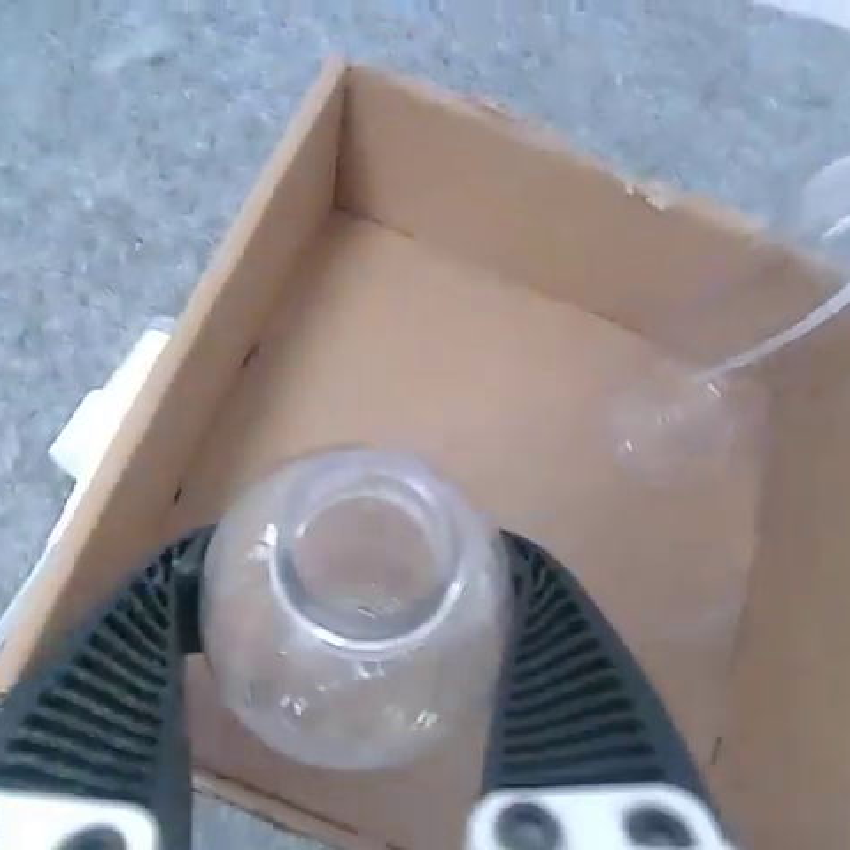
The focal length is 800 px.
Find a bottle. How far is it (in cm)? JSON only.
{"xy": [355, 601], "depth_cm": 10.9}
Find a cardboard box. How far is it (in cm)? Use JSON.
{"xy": [434, 284], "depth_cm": 22.7}
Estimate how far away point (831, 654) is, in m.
0.163
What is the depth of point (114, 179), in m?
0.230
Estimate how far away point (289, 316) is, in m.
0.217
